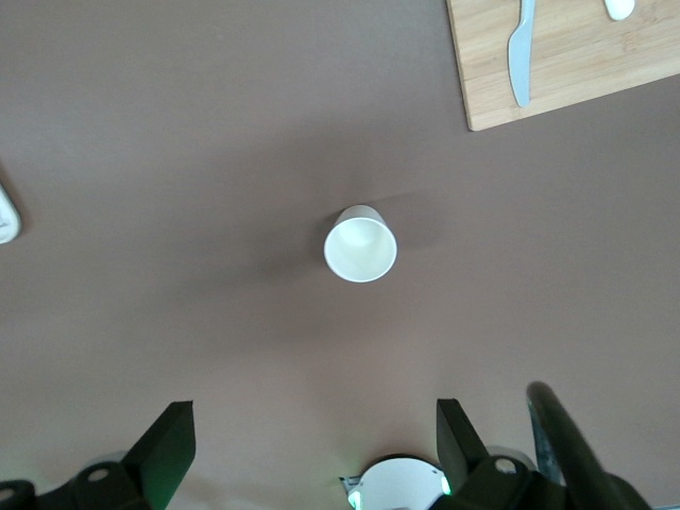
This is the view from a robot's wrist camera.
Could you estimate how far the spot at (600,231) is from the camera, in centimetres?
51.3 cm
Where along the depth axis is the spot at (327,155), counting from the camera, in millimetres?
488 mm
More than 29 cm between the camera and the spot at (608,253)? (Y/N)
Y
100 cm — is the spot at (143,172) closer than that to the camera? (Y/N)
Y
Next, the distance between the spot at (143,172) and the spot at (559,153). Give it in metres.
0.498 m
